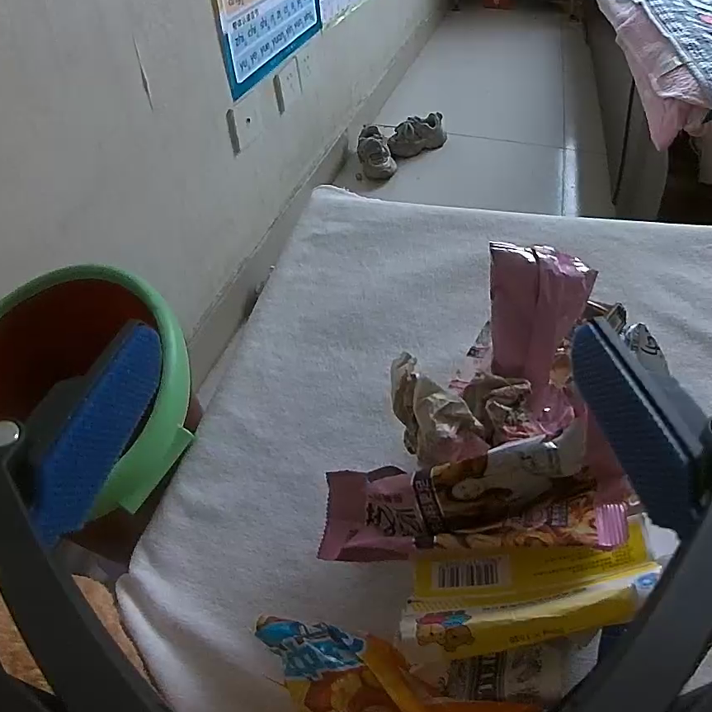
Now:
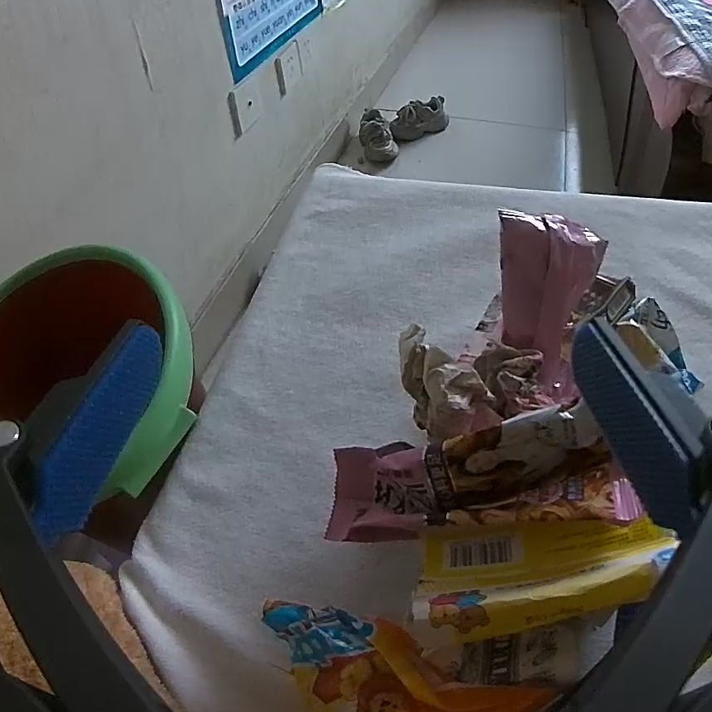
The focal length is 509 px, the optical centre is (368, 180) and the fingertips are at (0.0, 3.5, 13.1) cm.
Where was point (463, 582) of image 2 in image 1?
[450, 602]
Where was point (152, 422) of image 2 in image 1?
[150, 437]
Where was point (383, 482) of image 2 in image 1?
[374, 505]
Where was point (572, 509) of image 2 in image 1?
[555, 535]
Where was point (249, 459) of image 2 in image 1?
[246, 478]
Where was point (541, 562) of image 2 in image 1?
[526, 584]
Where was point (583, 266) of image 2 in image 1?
[572, 297]
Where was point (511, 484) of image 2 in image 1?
[498, 510]
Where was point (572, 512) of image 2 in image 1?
[556, 538]
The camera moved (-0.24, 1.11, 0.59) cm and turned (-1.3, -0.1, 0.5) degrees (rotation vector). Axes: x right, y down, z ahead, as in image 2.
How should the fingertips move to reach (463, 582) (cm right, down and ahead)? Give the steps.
Same point in image 1: (450, 602)
Lens distortion: significant, but it mostly cancels in the depth
Corrected for the turn = (450, 602) rotated by (1.3, 0.1, -0.5) degrees = (453, 582)
Shift in x = 453 - 463 = -10 px
Pixels from centre = 453 - 368 = 85 px
Depth = (focal length * move right - pixels from centre * move ahead) / shift = (509 * (-0.24) - 85 * 0.59) / (-10) = (-122.16 - 50.15) / (-10) = -172.31 / (-10) = 17.2 cm
Right of the camera ~ 4.3 cm
Down from the camera ~ 18.0 cm
Offset = (right, down, depth) - fingertips = (4.3, 18.0, 17.2) - (0.0, 3.5, 13.1) = (4.3, 14.5, 4.1) cm
Between the fingers? no
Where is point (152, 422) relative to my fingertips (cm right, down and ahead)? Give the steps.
Same point in image 1: (150, 437)
Lens distortion: too large to triangulate
Estimated depth ~ 27.9 cm
Right of the camera ~ -13.9 cm
Down from the camera ~ 15.5 cm
Offset = (right, down, depth) - fingertips = (-13.9, 15.5, 27.9) - (0.0, 3.5, 13.1) = (-13.9, 12.0, 14.8) cm
Between the fingers? no
